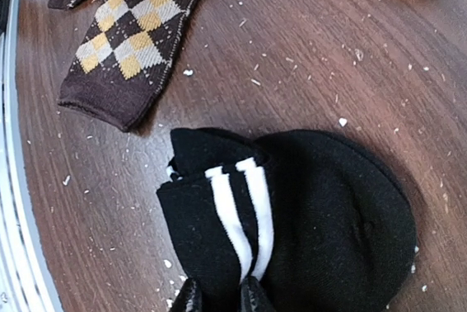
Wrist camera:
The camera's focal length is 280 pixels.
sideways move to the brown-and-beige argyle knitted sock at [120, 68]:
5.3 cm left
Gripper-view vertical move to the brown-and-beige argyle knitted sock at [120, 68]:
Up
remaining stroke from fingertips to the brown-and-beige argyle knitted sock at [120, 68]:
8.0 cm
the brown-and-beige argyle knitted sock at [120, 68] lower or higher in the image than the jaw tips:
Higher
